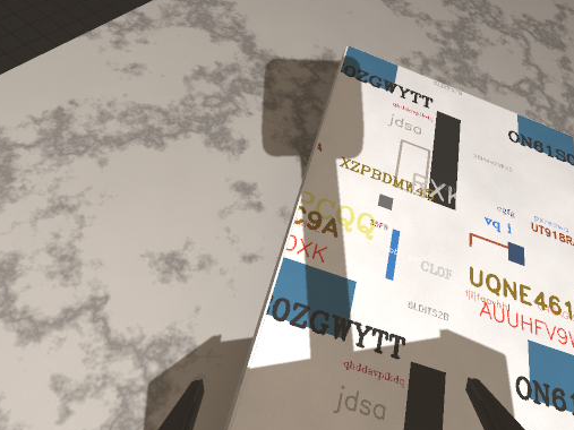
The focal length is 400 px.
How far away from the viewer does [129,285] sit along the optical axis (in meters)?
0.181

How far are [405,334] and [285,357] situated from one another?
5.5cm

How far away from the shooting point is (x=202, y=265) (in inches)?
7.55

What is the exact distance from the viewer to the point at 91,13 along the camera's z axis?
1.331m

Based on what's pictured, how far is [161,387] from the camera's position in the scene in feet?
0.536

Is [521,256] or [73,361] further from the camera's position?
[521,256]

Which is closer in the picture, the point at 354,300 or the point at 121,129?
the point at 354,300

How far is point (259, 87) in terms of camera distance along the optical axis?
25.6cm

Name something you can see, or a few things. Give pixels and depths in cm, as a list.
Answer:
- book (422, 304): 18.0 cm

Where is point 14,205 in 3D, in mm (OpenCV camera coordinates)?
(-123, -4, 188)

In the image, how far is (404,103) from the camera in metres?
0.245

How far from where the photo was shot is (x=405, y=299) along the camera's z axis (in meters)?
0.180

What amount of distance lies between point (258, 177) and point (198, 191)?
34 mm

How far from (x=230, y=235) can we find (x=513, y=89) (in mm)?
265

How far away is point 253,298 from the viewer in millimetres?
189

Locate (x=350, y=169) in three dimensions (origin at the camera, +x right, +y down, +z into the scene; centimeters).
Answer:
(3.4, -2.4, 21.0)

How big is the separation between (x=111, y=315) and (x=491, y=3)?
414 mm

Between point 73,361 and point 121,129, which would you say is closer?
point 73,361
